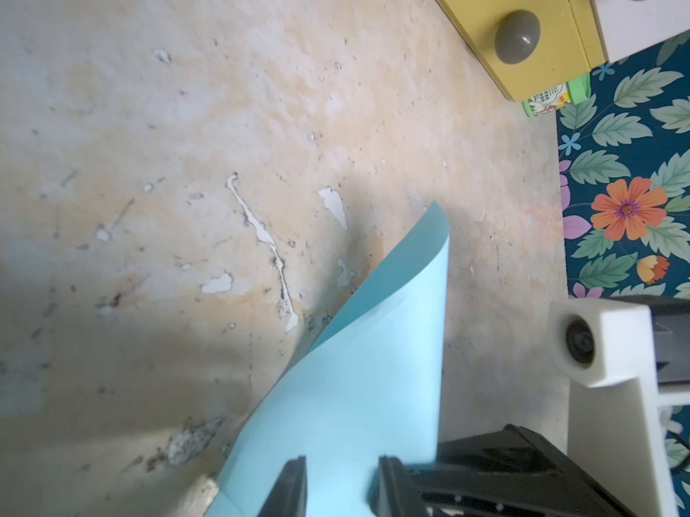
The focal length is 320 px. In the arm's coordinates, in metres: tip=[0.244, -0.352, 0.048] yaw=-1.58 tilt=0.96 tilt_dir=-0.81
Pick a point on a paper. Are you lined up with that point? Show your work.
Paper: pixel (351, 408)
Spot straight below the gripper: (297, 452)
Error right in the picture ≈ 0.017 m
Error up in the picture ≈ 0.013 m
Picture right, in the arm's axes = (cos(yaw), sin(yaw)) = (cos(-1.58), sin(-1.58)) = (-0.009, -1.000)
Picture up, in the arm's axes = (-sin(yaw), cos(yaw)) = (1.000, -0.009)
Move = error right × picture right + error up × picture up = 0.017 × (-0.009, -1.000) + 0.013 × (1.000, -0.009) = (0.013, -0.017) m
Target = tip + move = (0.244, -0.352) + (0.013, -0.017) = (0.257, -0.369) m
Distance to move = √(0.013² + (-0.017)²) = 0.021 m
Lined up (within 0.02 m)? 0.021 ≥ 0.02, so no
